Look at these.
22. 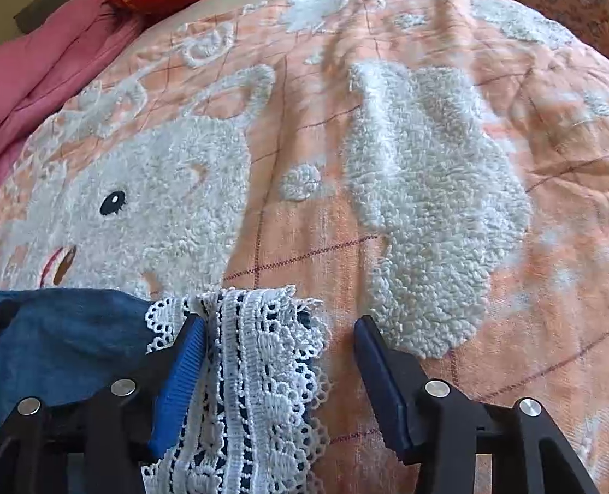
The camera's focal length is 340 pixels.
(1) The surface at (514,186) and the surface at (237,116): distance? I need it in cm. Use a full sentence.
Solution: The distance separating the surface at (514,186) and the surface at (237,116) is roughly 18.9 cm.
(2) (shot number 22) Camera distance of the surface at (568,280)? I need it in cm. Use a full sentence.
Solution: The camera sees the surface at (568,280) at a depth of 9.7 cm.
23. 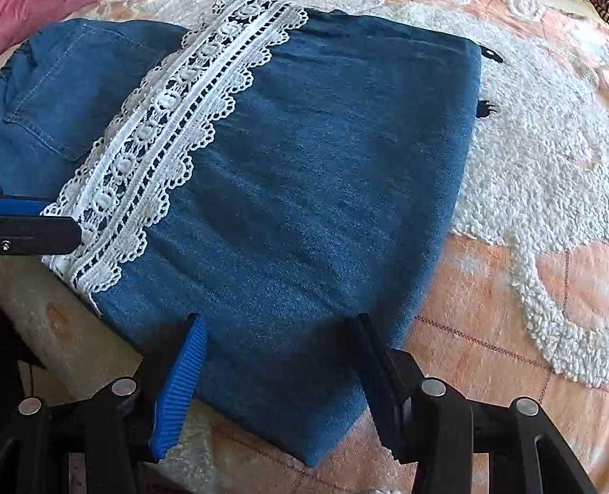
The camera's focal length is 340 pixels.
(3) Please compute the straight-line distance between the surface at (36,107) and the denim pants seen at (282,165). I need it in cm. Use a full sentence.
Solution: Going straight from the surface at (36,107) to the denim pants seen at (282,165) covers 18.4 cm.
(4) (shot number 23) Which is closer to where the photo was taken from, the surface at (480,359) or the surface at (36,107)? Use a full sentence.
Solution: Of the surface at (480,359) and the surface at (36,107), the camera is closer to the surface at (480,359).
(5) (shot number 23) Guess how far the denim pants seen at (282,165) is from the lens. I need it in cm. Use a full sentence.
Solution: The range from the camera to the denim pants seen at (282,165) is 13.8 cm.
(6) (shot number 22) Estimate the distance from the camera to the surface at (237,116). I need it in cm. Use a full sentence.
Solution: The camera is separated from the surface at (237,116) by 23.1 cm.
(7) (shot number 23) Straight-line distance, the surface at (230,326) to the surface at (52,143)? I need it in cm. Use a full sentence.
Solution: Measured point to point, the surface at (230,326) and the surface at (52,143) are 16.6 cm apart.
